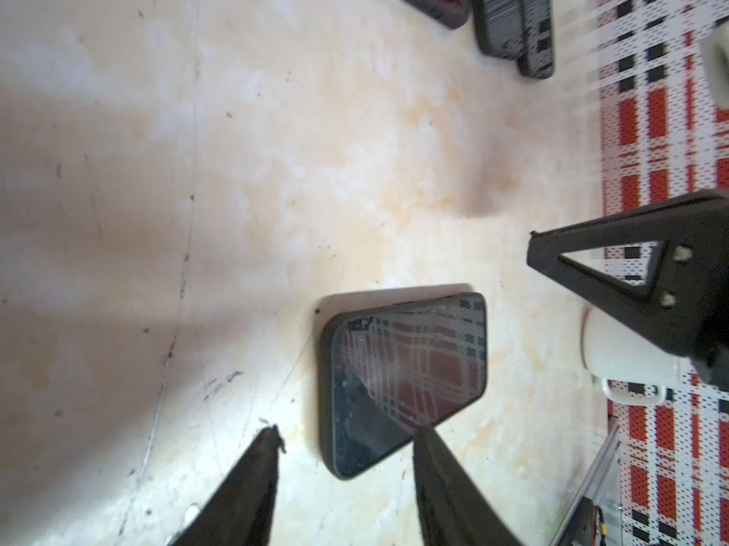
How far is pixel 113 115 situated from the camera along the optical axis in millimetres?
92

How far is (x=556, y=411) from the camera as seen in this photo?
37.2cm

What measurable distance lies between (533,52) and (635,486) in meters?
0.70

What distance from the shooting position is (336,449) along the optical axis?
143 mm

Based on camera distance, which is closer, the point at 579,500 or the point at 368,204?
the point at 368,204

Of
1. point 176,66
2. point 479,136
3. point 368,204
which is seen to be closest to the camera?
point 176,66

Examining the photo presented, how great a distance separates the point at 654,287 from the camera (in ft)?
0.53

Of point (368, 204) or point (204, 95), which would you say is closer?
point (204, 95)

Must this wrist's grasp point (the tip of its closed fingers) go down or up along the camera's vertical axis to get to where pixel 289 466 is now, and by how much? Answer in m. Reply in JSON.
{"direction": "down", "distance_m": 0.032}

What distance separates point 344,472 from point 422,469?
7.7cm

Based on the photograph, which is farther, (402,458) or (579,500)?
(579,500)

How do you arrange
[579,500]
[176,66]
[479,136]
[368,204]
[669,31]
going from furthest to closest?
[669,31]
[579,500]
[479,136]
[368,204]
[176,66]

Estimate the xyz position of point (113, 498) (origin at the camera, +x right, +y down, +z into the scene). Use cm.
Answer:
(-8.1, 6.8, 9.4)

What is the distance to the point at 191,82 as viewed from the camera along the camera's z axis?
10.7cm

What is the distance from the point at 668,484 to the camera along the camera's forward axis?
1.824 ft

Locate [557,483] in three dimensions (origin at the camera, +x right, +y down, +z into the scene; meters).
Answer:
(0.225, 0.231, 0.377)

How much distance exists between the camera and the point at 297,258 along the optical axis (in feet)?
0.45

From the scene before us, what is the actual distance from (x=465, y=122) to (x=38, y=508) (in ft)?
0.92

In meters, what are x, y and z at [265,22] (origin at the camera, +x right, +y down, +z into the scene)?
(-0.042, -0.100, 0.126)

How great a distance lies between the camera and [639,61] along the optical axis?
1.689ft

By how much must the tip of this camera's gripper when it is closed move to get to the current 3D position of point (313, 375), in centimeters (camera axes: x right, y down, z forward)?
(-1.8, -0.4, 5.0)

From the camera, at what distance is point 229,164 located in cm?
11.7

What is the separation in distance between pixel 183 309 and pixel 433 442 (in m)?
0.09

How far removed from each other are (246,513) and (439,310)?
15.8 cm

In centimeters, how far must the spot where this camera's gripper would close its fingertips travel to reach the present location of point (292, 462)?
5.9

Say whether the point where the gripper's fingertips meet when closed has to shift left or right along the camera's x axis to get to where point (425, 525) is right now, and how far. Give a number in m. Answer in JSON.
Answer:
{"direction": "right", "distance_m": 0.023}

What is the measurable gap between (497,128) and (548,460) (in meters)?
0.33
